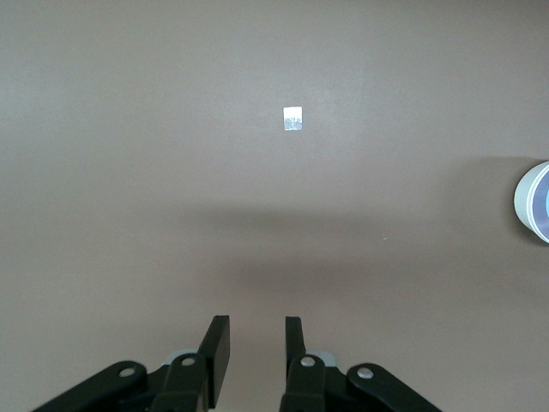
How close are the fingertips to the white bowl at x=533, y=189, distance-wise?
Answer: Approx. 17.3 in.
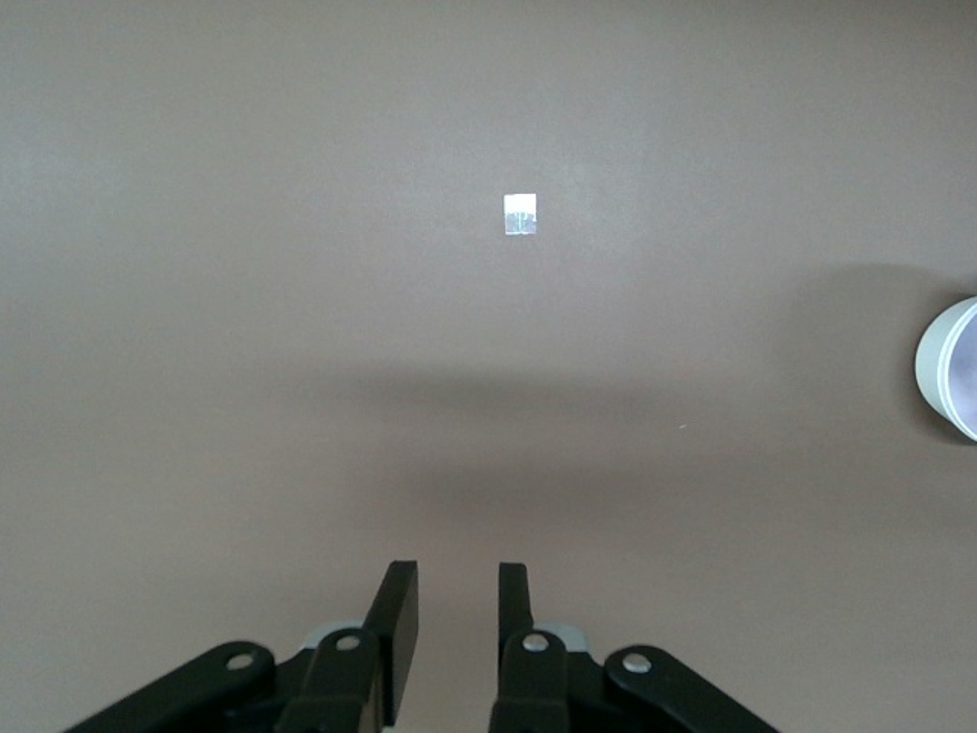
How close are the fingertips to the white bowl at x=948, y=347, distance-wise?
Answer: Approx. 17.4 in.
